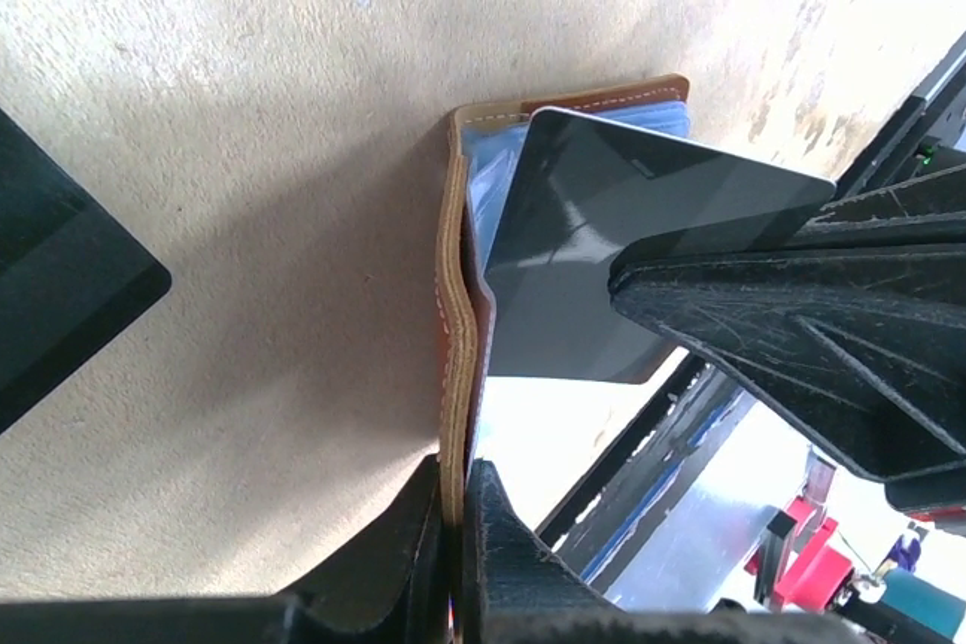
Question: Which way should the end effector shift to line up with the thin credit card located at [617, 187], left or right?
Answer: Right, judging by the image.

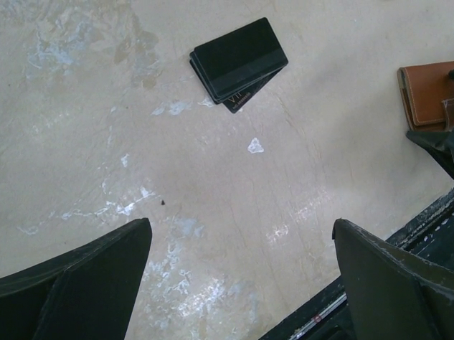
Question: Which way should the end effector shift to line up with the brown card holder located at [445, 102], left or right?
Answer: Right, judging by the image.

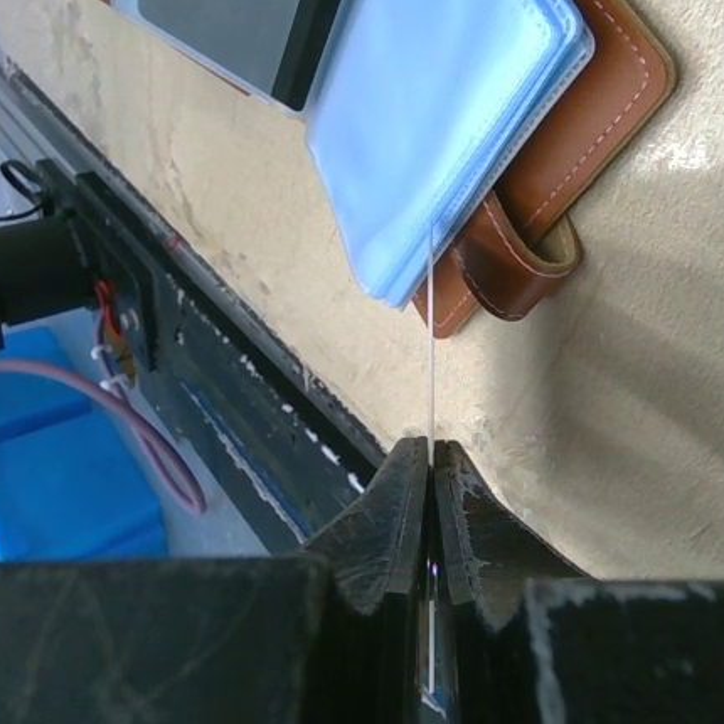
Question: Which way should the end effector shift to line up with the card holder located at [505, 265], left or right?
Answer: Right, judging by the image.

